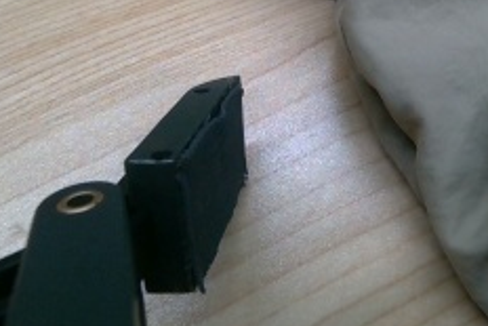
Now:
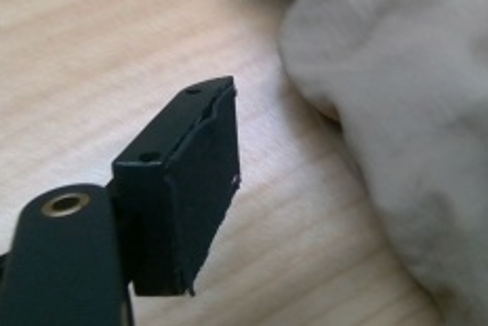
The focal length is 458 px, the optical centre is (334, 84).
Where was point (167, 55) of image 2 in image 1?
[190, 10]
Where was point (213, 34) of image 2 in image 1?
out of view
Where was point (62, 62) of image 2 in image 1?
[83, 13]
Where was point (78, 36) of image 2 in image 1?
out of view
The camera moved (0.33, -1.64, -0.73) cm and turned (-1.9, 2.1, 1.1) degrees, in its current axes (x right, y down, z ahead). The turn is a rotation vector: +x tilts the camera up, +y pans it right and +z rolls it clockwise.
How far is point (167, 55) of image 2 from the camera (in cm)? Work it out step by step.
In image 1: (190, 10)
Lens distortion: small
With the camera's turn undone = (190, 10) rotated by (1.9, -2.1, -1.1) degrees = (169, -4)
Parallax in y = -4 - 55 = -59 px
Pixels from centre = -4 - 84 = -88 px
Depth = (focal length * move down - pixels from centre * move ahead) / parallax = (458 * (-1.64) - (-88) * (-0.73)) / (-59) = (-751.12 - 64.24) / (-59) = -815.36 / (-59) = 13.8 cm
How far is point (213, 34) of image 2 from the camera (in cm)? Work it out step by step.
In image 1: out of view, so can't triangulate
Depth ~ 14.3 cm
